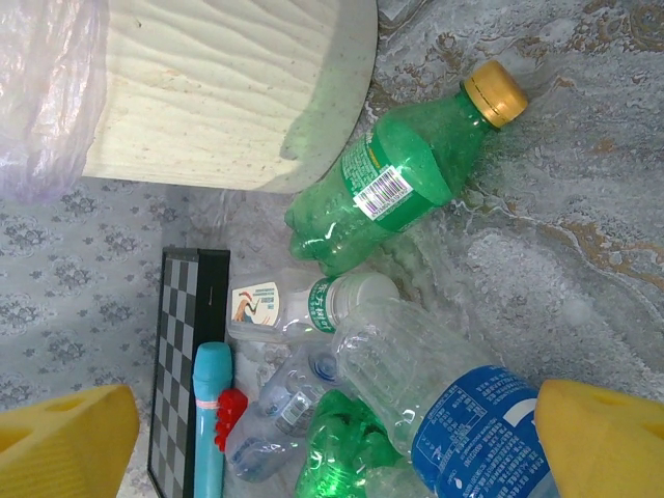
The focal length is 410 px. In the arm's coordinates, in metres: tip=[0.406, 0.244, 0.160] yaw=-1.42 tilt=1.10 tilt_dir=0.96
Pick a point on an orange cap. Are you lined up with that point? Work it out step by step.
Orange cap: pixel (496, 94)
Spot straight below the gripper: (604, 369)
Error right in the picture: about -0.012 m
Error up in the picture: about 0.124 m
Picture right, in the arm's axes = (cos(yaw), sin(yaw)) = (cos(-1.42), sin(-1.42)) = (0.150, -0.989)
Picture up, in the arm's axes = (-sin(yaw), cos(yaw)) = (0.989, 0.150)
Move = error right * picture right + error up * picture up = -0.012 * (0.150, -0.989) + 0.124 * (0.989, 0.150) = (0.121, 0.030) m
Goal = tip + move = (0.406, 0.244) + (0.121, 0.030) = (0.527, 0.274) m
Distance to move = sqrt(0.121^2 + 0.030^2) = 0.125 m
Lined up (within 0.02 m)? 0.125 >= 0.02, so no
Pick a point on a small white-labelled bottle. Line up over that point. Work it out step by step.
Small white-labelled bottle: pixel (281, 305)
Spot straight below the gripper: (604, 369)
Error right in the picture: about -0.176 m
Error up in the picture: about 0.039 m
Picture right, in the arm's axes = (cos(yaw), sin(yaw)) = (cos(-1.42), sin(-1.42)) = (0.150, -0.989)
Picture up, in the arm's axes = (-sin(yaw), cos(yaw)) = (0.989, 0.150)
Move = error right * picture right + error up * picture up = -0.176 * (0.150, -0.989) + 0.039 * (0.989, 0.150) = (0.012, 0.180) m
Goal = tip + move = (0.406, 0.244) + (0.012, 0.180) = (0.418, 0.424) m
Distance to move = sqrt(0.012^2 + 0.180^2) = 0.180 m
Lined up already (within 0.02 m)? 0.180 >= 0.02, so no
